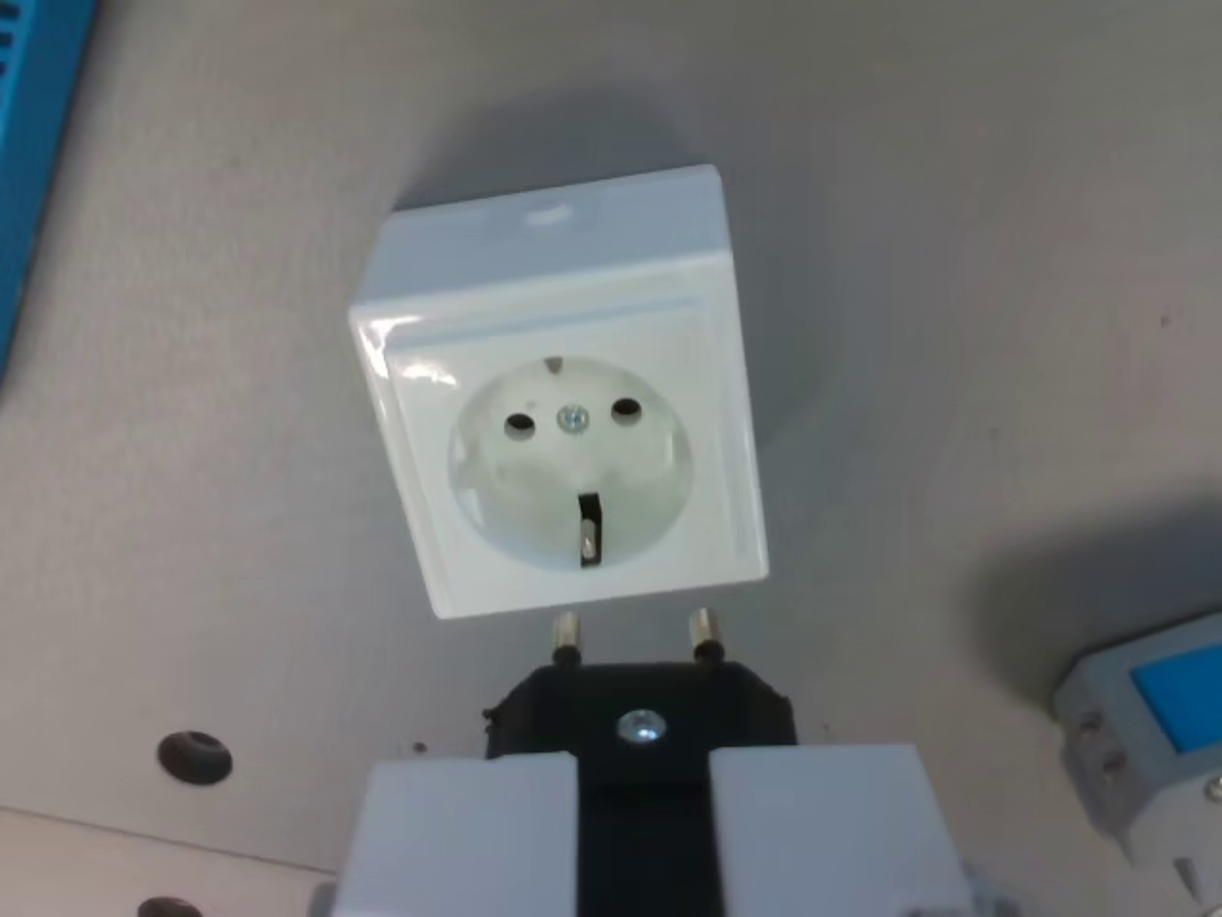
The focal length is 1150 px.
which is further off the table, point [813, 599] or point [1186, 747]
Point [1186, 747] is higher.
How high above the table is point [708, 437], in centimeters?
Its height is 5.1 cm.
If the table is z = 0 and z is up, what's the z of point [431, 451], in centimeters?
It's 5.1 cm up.
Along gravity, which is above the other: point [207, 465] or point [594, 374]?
Point [594, 374] is higher.
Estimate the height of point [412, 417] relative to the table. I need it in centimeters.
It's 5.1 cm up.
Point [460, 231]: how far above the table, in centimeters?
It's 1.9 cm up.
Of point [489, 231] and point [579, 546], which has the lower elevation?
Point [489, 231] is lower.
